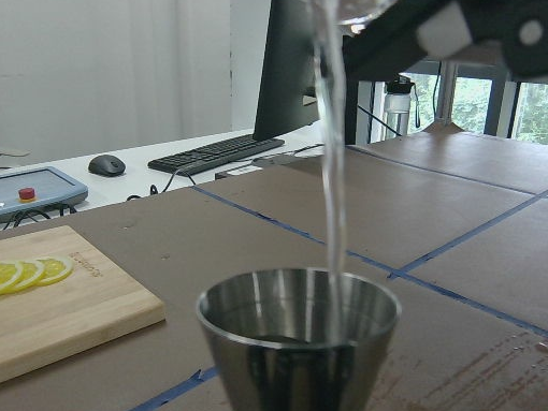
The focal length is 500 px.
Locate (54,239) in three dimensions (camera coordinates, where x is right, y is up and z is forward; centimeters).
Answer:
(-25.3, -4.0, 56.7)

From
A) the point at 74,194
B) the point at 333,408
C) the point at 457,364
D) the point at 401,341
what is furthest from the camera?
the point at 74,194

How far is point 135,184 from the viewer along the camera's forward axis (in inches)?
45.53

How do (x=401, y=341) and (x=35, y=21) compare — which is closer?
(x=401, y=341)

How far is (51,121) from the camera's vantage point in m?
2.530

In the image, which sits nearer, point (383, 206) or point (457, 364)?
point (457, 364)

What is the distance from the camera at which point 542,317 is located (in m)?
0.470

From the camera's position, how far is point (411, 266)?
56.2 centimetres

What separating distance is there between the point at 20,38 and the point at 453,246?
2.375 meters

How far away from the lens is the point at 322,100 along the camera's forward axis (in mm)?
138

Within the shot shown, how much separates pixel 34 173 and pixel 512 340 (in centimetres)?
103.6

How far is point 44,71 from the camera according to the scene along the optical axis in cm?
244.5

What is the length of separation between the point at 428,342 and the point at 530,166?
0.689 m

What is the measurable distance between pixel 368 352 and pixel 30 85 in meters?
2.680

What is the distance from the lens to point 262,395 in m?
0.106

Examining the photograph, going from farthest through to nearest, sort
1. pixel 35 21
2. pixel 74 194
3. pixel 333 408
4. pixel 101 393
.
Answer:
pixel 35 21, pixel 74 194, pixel 101 393, pixel 333 408

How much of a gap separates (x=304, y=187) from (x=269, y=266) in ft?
0.988

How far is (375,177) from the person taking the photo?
0.895 m

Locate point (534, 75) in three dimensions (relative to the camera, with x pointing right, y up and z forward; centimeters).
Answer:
(5.4, 2.7, 10.6)

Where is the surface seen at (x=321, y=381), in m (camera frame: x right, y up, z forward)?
(0.010, -0.036, 0.103)

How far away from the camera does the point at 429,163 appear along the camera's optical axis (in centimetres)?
99.1

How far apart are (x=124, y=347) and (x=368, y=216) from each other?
0.408 m

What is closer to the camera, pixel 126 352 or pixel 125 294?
pixel 126 352
